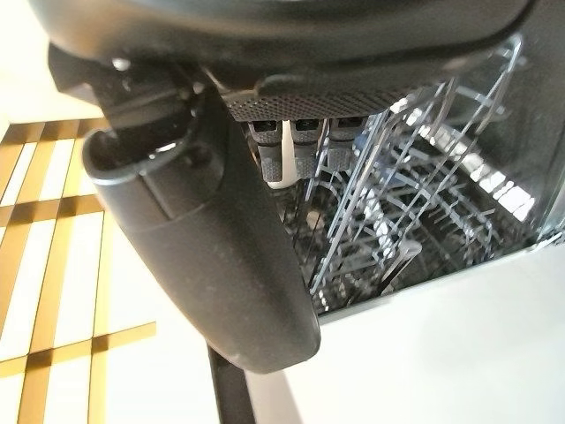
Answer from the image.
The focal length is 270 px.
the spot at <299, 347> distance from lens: 8.1cm
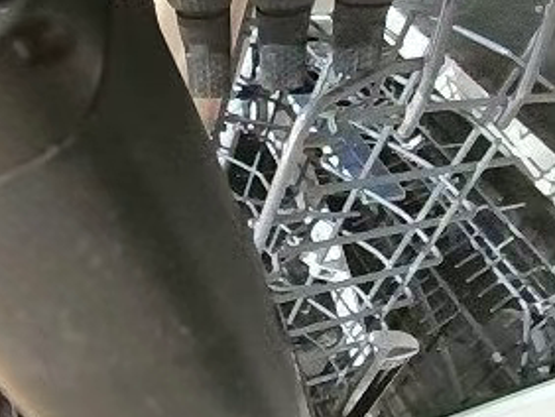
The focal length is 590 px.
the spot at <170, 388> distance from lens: 6.3cm
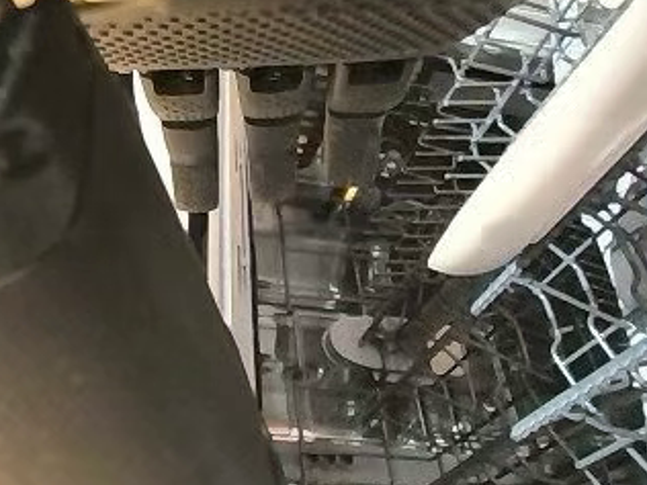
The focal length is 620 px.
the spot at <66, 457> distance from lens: 5.9cm
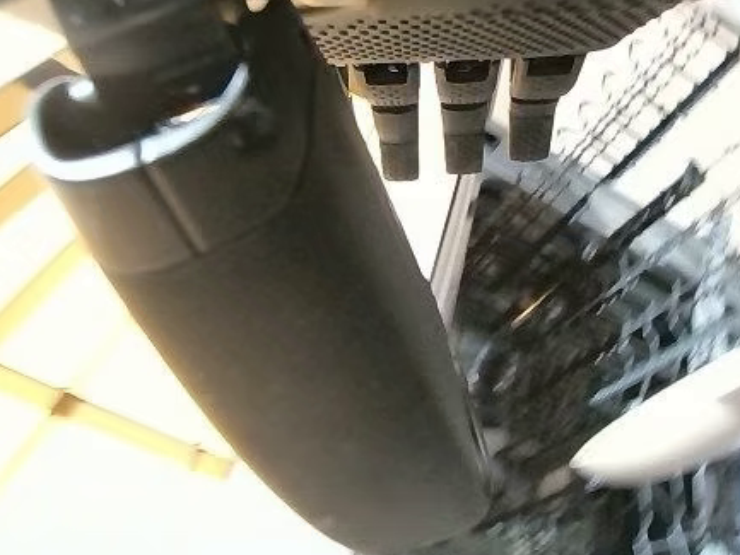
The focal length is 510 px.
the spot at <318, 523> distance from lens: 8.1cm
